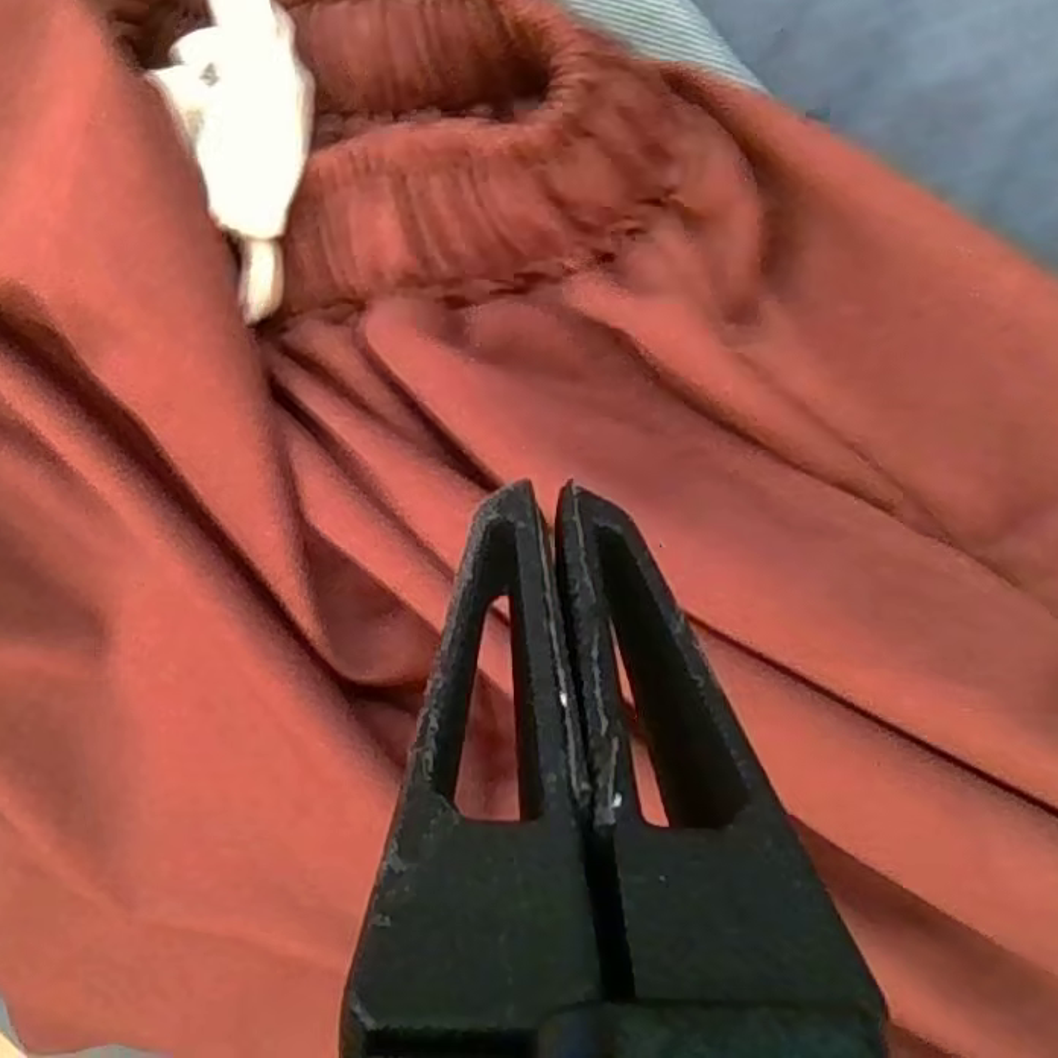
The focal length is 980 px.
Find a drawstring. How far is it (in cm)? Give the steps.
Location: (231, 82)
Edge pixels: (197, 157), (310, 113)
Size in the image = sqrt((310 - 197)^2 + (157 - 113)^2) = 121 px
True size ≈ 2.6 cm
Distance from the camera = focal length * true size / size in the image = 980 * 2.6 / 121 = 21.1 cm
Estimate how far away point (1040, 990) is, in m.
0.185
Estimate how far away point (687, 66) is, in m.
0.201
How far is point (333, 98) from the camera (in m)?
0.212
